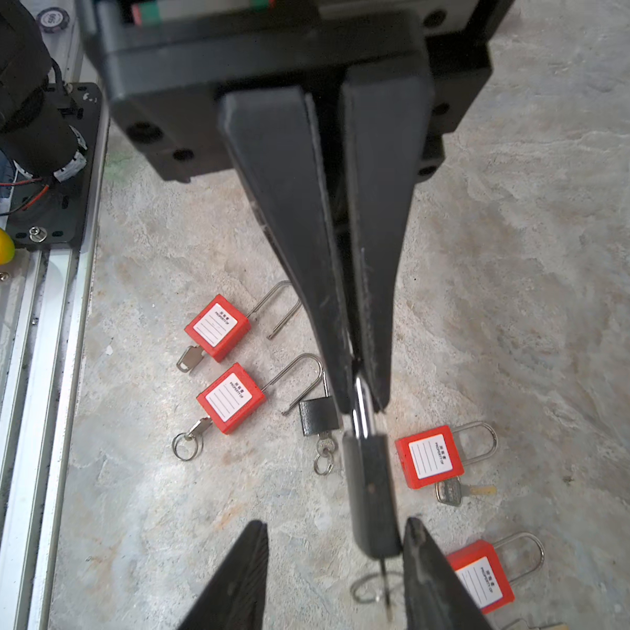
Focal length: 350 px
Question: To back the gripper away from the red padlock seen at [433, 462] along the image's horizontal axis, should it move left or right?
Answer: left

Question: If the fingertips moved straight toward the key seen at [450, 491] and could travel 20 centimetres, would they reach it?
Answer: no

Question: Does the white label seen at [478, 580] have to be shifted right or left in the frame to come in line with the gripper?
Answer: left

